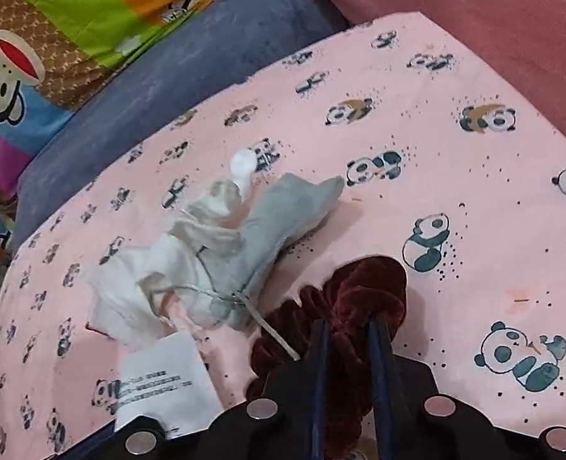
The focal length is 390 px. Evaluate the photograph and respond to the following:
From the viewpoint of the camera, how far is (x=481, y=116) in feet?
0.67

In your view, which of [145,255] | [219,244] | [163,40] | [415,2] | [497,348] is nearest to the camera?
[497,348]

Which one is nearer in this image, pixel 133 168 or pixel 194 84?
pixel 133 168

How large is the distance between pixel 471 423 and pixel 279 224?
0.15m

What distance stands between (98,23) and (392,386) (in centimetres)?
95.5

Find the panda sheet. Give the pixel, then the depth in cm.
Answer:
(475,206), 17.4 cm

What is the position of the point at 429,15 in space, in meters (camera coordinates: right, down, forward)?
(0.163, -0.257, 0.392)

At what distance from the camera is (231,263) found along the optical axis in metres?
0.20

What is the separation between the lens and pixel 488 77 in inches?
8.84

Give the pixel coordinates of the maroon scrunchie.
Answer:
(342, 314)

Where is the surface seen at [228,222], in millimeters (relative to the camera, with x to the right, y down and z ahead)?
(-30, -4, 214)

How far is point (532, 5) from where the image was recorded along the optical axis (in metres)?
0.26

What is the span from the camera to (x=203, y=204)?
0.22m

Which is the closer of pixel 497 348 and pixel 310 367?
pixel 310 367

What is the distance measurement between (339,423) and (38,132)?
3.127 ft

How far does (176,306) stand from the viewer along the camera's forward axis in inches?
9.41

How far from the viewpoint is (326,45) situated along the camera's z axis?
36.2 centimetres

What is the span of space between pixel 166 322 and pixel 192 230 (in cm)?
6.2

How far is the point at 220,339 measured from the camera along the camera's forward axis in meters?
0.21
